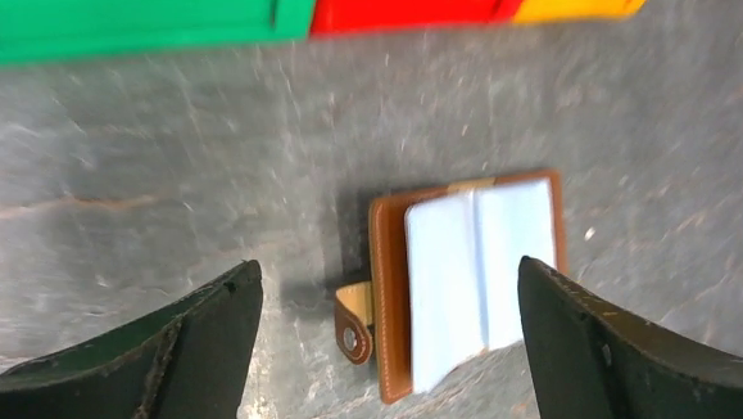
Operator: What distance along the pointing axis separates the jaws from the card holder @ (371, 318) (centimeters)? Use a full sentence.
Robot: In the pointing direction, the distance still to close between the jaws and the card holder is 3.3 cm.
Operator: Estimate how far the card holder sits to the left or right of the gripper tips. In centimeters, please. Use a full sentence.
Robot: Lining my fingers up with the card holder takes a sideways move of 0.9 cm left.
